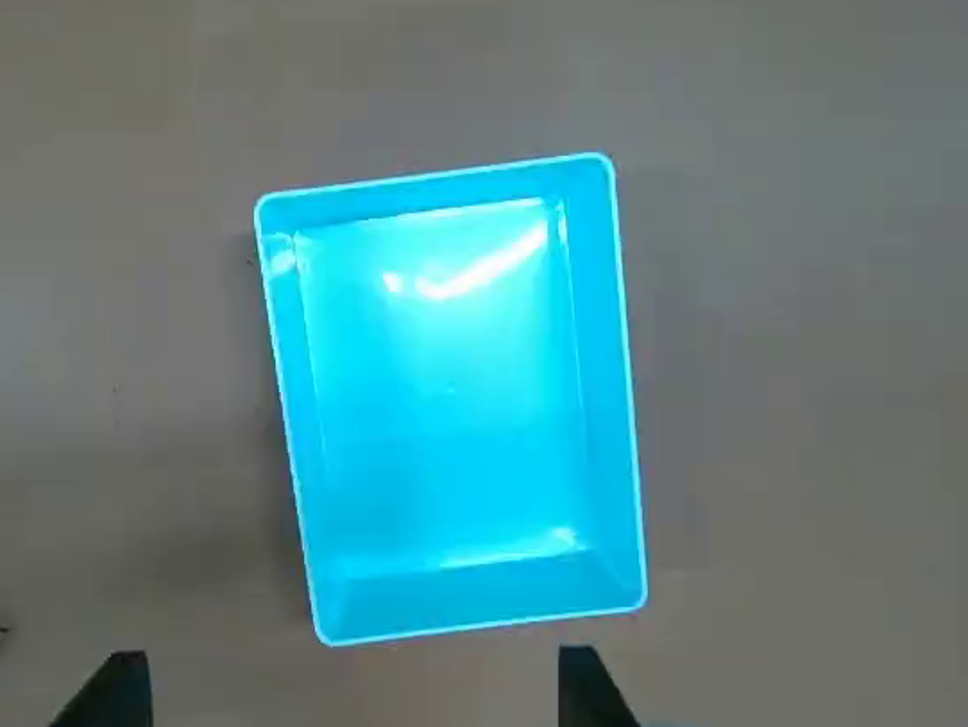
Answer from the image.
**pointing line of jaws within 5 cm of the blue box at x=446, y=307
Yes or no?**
No.

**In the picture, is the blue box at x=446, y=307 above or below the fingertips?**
Above.

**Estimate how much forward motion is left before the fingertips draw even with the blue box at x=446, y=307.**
42.4 cm.

